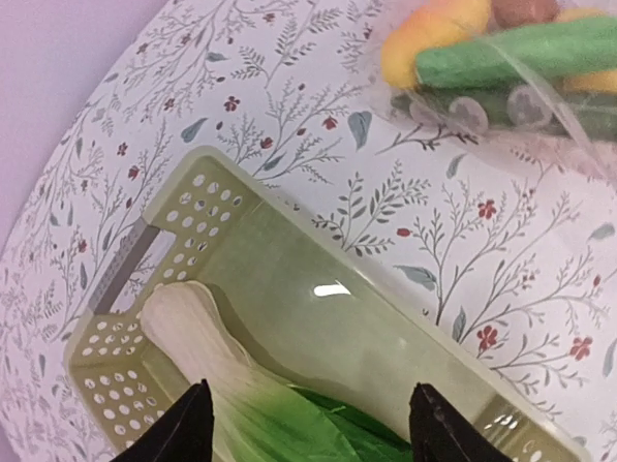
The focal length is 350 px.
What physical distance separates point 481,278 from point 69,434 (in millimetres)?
464

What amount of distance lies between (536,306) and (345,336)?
0.135m

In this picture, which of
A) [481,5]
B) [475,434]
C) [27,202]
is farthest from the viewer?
[27,202]

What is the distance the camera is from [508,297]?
0.686 ft

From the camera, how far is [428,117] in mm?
245

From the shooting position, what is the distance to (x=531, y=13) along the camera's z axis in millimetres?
191

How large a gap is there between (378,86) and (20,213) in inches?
20.34

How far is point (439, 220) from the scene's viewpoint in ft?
0.766

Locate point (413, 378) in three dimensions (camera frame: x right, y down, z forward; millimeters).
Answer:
(71, 100, 216)

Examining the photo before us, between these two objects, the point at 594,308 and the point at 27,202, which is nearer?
the point at 594,308

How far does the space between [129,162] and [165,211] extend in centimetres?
17.2

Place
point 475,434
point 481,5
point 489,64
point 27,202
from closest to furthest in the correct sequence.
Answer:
point 475,434, point 489,64, point 481,5, point 27,202

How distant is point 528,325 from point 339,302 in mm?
134

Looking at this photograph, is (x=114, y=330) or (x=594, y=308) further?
(x=114, y=330)

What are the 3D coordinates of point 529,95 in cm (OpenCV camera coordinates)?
(12.4, -7.6, 16.1)

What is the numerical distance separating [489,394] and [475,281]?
3.09 inches

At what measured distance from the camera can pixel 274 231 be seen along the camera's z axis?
0.266 meters

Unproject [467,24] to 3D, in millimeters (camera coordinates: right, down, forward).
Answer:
(112, -144, 200)

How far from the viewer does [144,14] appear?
1.266 ft

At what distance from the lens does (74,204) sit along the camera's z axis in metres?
0.357

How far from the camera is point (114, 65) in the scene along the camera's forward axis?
0.388m

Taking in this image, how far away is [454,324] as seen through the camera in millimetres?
218

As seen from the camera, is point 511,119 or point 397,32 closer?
point 511,119
